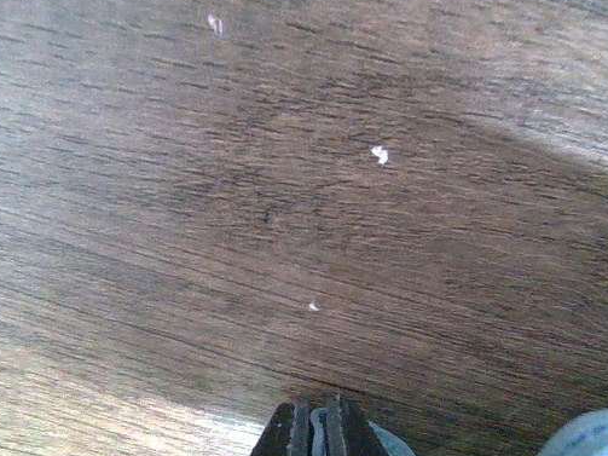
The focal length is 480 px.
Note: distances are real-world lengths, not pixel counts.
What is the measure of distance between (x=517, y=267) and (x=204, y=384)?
0.063m

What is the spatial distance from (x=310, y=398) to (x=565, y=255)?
54mm

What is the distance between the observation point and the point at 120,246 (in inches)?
3.28

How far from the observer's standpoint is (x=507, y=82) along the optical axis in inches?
2.70

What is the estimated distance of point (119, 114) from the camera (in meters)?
0.075

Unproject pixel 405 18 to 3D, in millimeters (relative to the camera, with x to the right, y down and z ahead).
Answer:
(14, -29, 67)

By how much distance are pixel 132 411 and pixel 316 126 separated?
2.78 inches

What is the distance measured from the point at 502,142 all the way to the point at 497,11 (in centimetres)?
1.8

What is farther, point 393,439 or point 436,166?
point 393,439

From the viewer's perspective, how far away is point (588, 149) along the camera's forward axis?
0.071 metres

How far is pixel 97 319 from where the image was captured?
0.090 metres

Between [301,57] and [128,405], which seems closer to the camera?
[301,57]

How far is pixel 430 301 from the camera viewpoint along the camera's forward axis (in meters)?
0.083

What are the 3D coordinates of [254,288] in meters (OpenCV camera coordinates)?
(-0.009, 0.011, 0.085)

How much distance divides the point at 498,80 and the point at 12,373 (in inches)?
4.15

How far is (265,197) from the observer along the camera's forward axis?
0.078 m

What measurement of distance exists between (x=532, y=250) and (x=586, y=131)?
0.020 m

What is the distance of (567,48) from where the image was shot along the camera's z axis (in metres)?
0.066

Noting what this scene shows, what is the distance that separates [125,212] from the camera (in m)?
0.081

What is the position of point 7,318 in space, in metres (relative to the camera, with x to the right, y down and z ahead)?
(-0.057, 0.018, 0.091)

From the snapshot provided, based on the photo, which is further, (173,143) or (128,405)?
(128,405)
